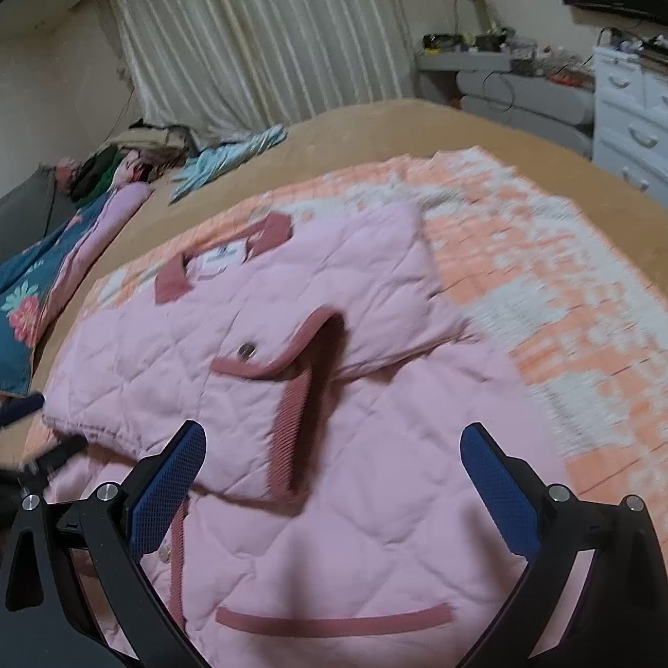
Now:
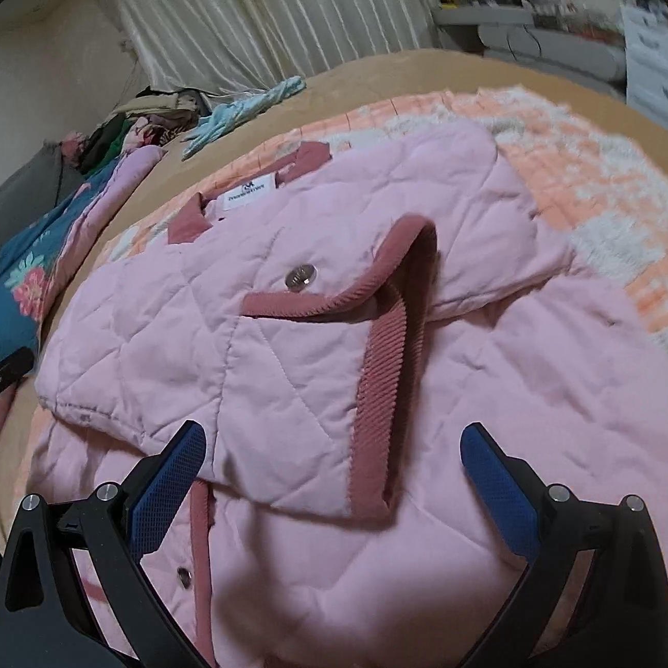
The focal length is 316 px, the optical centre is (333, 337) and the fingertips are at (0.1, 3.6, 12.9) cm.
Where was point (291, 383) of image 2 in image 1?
[237, 417]
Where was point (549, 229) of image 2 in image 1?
[445, 305]
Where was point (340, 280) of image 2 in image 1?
[269, 355]
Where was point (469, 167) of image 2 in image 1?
[386, 255]
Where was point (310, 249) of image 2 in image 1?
[255, 332]
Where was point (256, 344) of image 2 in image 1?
[218, 392]
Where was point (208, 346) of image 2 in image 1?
[189, 391]
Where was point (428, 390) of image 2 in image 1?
[333, 427]
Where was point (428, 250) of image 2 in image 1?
[336, 331]
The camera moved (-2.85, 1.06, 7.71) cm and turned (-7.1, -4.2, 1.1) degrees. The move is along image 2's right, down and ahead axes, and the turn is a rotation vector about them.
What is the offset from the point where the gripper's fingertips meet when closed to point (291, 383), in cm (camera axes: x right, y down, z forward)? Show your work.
Same point in image 1: (237, 417)
Lens distortion: too large to triangulate
Depth: about 12.8 cm
Right of the camera = (x - centre x) * depth / focal length = (291 - 333) * 12.8 / 316 = -1.7 cm
Down from the camera = (y - centre y) * depth / focal length = (383 - 337) * 12.8 / 316 = 1.9 cm
From the fingertips = (right, down, depth) - fingertips = (-1.7, 1.9, 12.8) - (0.1, 3.6, 12.9) = (-1.8, -1.7, -0.1) cm
Between the fingers? maybe
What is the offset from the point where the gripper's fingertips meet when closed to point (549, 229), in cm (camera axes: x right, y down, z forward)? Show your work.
Same point in image 1: (445, 305)
Lens distortion: too large to triangulate
Depth: about 15.6 cm
Right of the camera: about 13.6 cm
Down from the camera: about -6.8 cm
From the fingertips = (right, down, depth) - fingertips = (13.6, -6.8, 15.6) - (0.1, 3.6, 12.9) = (13.5, -10.4, 2.7) cm
Between the fingers? no
